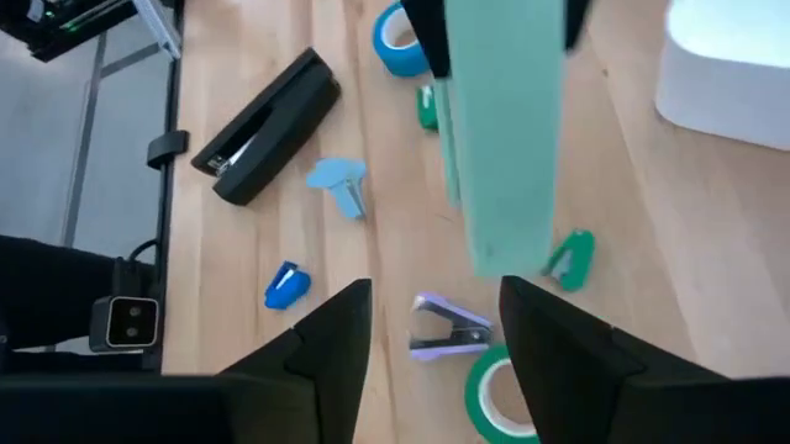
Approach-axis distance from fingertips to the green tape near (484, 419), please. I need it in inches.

Approximately 3.3 in.

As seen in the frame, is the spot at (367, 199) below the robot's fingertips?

No.

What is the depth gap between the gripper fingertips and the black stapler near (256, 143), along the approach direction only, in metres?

Approximately 0.257 m.

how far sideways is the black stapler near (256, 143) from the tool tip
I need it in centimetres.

Left by 13.5 cm.

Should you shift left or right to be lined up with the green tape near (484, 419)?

Right.

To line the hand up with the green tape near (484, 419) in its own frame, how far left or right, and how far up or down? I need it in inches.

Right by 1.6 in and down by 5.3 in.

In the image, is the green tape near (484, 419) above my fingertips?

No.

